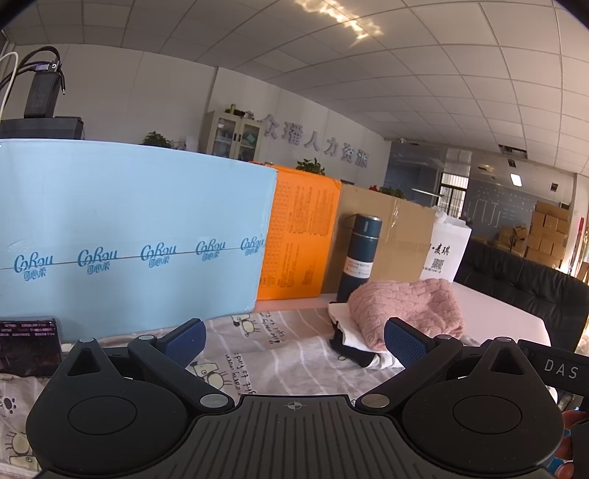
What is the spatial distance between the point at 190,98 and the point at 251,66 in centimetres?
99.0

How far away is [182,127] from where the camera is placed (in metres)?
3.393

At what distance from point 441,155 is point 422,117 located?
6.273 ft

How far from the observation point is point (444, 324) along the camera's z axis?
15.86 inches

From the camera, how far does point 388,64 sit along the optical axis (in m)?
2.492

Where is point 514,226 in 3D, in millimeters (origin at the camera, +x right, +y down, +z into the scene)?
(5494, -702, 5301)

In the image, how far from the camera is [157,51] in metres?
2.682

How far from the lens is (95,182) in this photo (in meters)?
0.242

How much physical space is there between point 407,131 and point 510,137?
2.257 m

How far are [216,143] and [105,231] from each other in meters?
3.655

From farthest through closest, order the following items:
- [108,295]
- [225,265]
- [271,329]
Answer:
[271,329] → [225,265] → [108,295]

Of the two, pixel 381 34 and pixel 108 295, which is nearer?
pixel 108 295

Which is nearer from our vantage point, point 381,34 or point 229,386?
point 229,386

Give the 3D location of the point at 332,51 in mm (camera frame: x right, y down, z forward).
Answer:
(413, -2310, 2511)

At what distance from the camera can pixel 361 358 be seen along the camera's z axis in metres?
0.400

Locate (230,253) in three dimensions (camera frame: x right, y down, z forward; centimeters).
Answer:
(-10.6, -0.1, 43.7)

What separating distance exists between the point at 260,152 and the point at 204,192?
4.207m

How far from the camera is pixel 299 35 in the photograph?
2.261 metres

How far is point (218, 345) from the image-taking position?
382 mm

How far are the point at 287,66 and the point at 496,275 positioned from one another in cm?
351.5

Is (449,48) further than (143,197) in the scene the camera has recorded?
Yes

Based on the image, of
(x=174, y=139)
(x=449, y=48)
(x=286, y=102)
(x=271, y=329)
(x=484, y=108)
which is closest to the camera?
(x=271, y=329)

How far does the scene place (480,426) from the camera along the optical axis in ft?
0.143
